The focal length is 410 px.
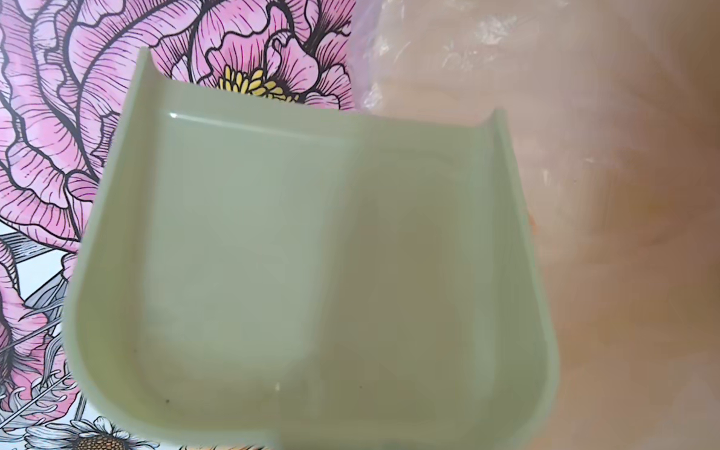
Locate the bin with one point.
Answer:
[700,198]

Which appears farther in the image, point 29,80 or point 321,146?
point 29,80

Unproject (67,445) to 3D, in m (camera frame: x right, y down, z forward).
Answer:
(-0.295, 0.208, 0.369)

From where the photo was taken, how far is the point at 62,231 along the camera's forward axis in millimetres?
289

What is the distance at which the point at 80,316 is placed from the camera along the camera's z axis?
0.292ft

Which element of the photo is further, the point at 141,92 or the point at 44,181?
the point at 44,181

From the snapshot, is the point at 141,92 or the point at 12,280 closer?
the point at 141,92

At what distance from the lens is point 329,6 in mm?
304

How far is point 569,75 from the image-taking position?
8.99 inches

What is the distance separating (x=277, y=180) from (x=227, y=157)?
19 millimetres

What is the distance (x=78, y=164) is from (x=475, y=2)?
26.7 cm

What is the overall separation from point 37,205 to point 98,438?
246 mm

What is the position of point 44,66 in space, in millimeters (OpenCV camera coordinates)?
(-197, -92, 247)

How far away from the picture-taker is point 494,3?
0.669ft

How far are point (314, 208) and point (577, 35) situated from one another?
166 millimetres

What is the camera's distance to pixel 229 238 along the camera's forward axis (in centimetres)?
13.2

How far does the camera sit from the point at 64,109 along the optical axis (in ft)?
0.853

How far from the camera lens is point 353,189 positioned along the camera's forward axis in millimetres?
151
